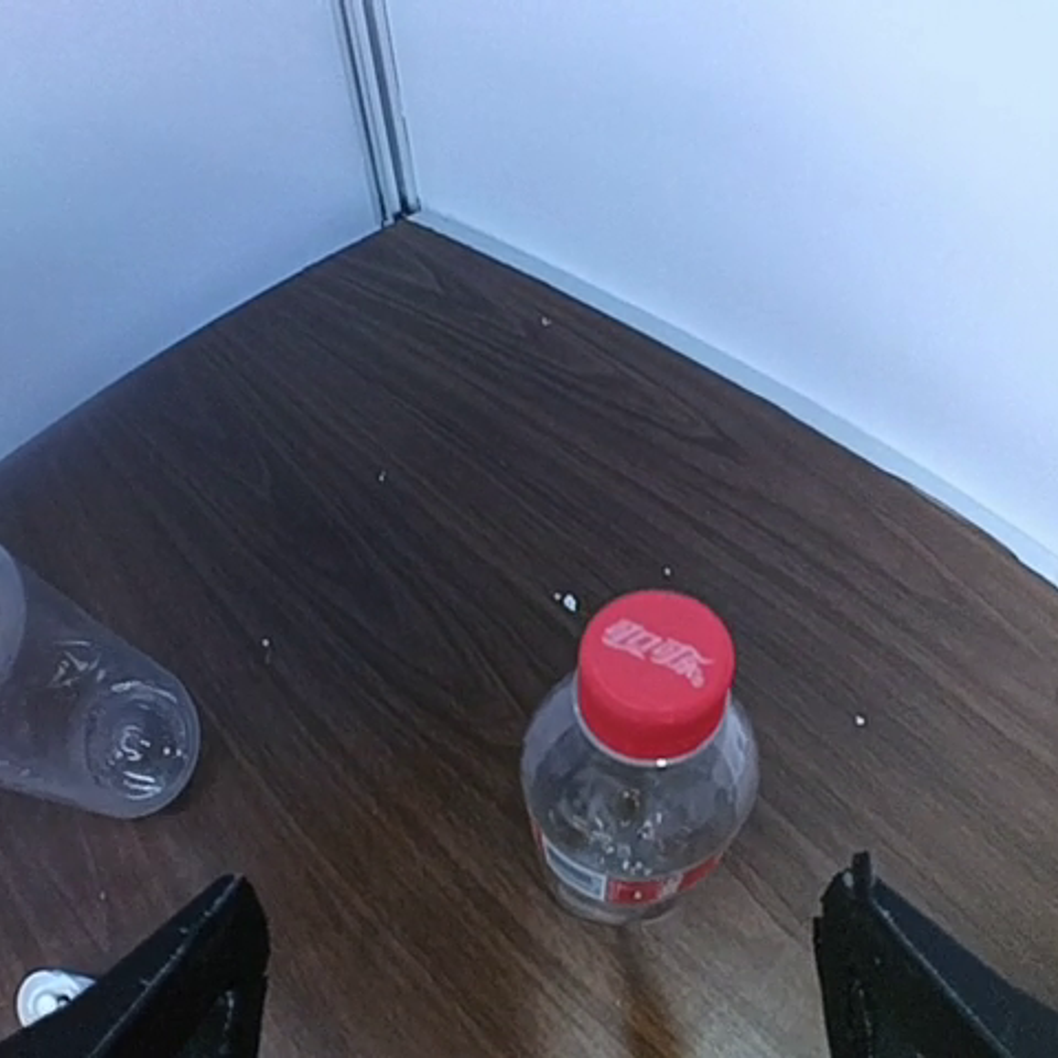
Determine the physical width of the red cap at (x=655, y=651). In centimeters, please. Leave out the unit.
2.8
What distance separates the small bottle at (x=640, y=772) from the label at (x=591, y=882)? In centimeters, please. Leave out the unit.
5.1
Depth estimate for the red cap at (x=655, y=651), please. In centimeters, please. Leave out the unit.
13.6
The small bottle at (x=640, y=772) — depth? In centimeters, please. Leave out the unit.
15.0
